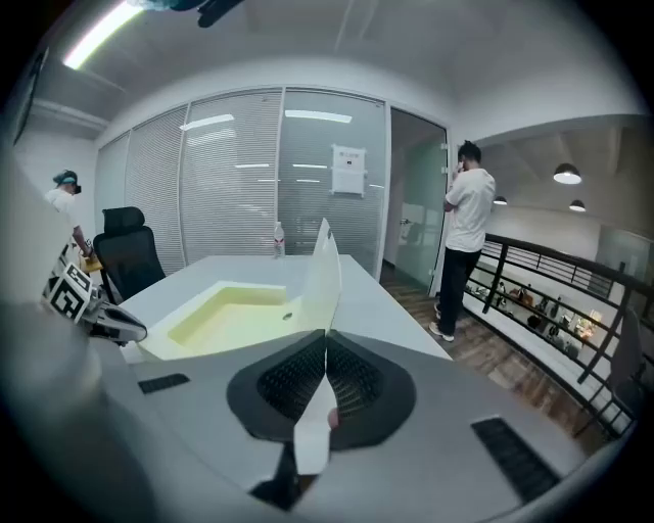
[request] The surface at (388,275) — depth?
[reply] 275.6 cm
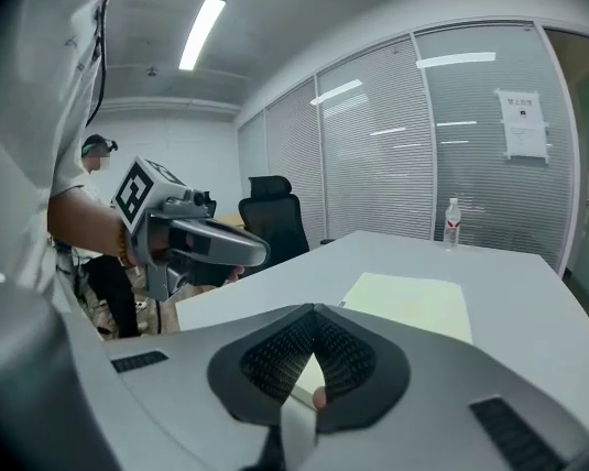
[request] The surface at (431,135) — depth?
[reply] 85.5 cm
